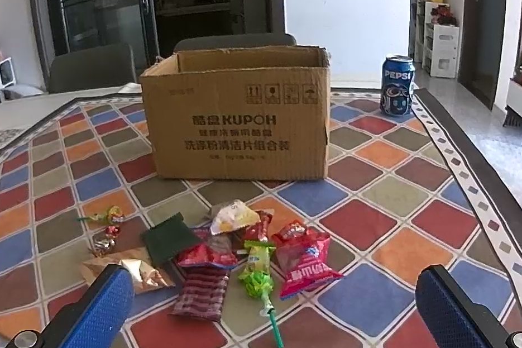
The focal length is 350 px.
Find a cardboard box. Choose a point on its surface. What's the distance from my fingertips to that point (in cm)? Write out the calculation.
Where the fingertips would meet: at (277, 259), depth ≈ 12.9 cm
Cardboard box: at (224, 113), depth ≈ 40.4 cm
Ahead = object depth − fingertip depth = 40.4 − 12.9 = 27.5 cm
Right of the fingertips ≈ -6.0 cm
Down from the fingertips ≈ -9.7 cm
Distance = √(ahead² + right² + down²) = √(27.5² + (-6.0)² + (-9.7)²) = 29.8 cm
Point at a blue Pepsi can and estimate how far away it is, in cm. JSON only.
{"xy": [398, 70], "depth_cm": 58.5}
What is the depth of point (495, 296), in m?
0.256
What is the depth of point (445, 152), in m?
0.500
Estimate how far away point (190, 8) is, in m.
3.326
